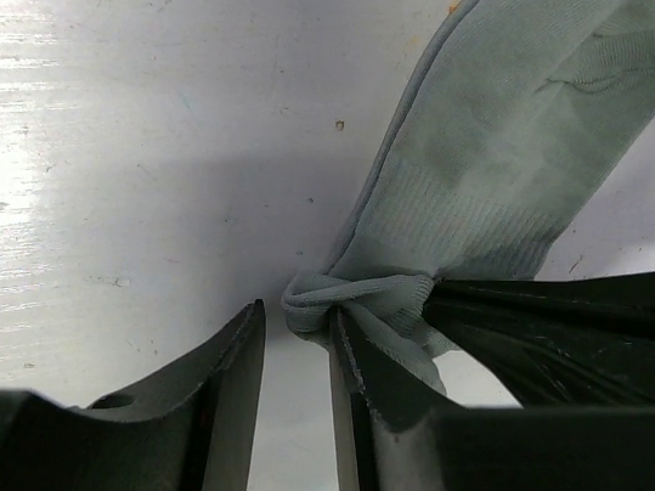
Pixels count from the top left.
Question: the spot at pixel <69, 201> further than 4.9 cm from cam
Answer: Yes.

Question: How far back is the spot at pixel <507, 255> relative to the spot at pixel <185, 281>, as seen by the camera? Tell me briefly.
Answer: Around 3.5 cm, I think.

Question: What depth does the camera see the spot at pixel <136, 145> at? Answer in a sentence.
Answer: I'd say 11.7 cm.

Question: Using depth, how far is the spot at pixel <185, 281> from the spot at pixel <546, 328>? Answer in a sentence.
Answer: The distance is about 10.3 cm.

